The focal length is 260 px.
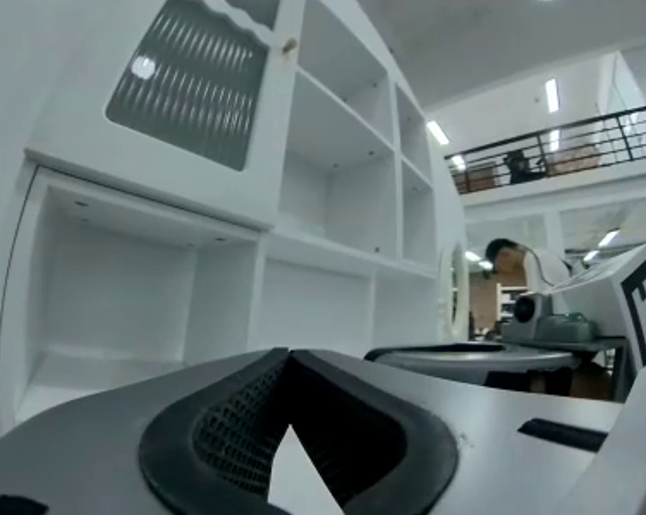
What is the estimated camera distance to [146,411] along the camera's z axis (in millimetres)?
55

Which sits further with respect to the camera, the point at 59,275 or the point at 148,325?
the point at 148,325

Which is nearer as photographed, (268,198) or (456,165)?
(268,198)

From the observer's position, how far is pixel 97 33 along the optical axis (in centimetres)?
15.2

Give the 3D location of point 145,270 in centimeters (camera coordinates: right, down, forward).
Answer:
(-31.8, 3.1, 40.4)

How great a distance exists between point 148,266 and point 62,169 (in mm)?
279

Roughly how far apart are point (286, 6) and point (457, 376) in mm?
614

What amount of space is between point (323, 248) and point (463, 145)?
6.464 m

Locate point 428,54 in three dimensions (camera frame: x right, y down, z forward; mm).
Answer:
(2150, -3741, 3957)

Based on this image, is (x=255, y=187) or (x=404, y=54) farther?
(x=404, y=54)

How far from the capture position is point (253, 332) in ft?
1.106

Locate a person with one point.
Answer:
[509,258]

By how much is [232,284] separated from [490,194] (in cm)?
434.6

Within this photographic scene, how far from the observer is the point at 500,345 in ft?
0.521

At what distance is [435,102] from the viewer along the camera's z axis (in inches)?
159.85

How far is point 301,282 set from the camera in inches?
28.78

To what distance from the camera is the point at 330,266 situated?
0.718 m

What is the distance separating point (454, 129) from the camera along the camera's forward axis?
498.4cm
